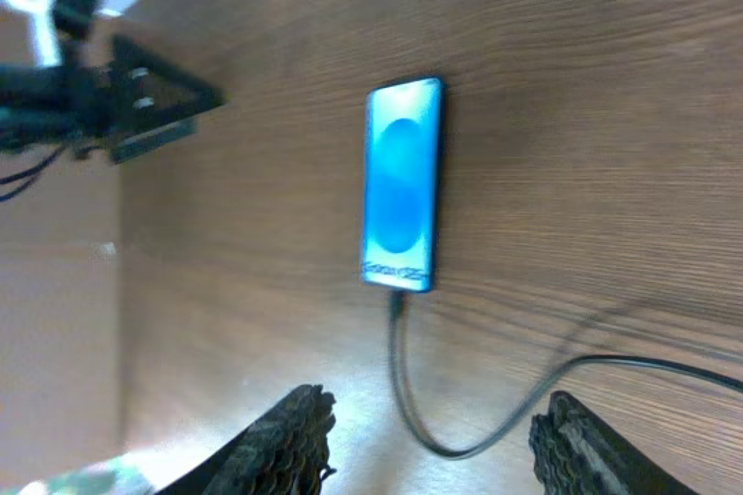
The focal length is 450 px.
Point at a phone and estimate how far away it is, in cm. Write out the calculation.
Location: (405, 105)
Opposite edges: (394, 286), (406, 83)
Apparent size = sqrt((406 - 394)**2 + (286 - 83)**2) = 203 px
Real size ~ 15.6 cm
Distance from the camera = focal length * real size / apparent size = 450 * 15.6 / 203 = 34.6 cm
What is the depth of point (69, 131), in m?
0.31
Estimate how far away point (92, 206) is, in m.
0.76
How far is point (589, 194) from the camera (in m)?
0.26
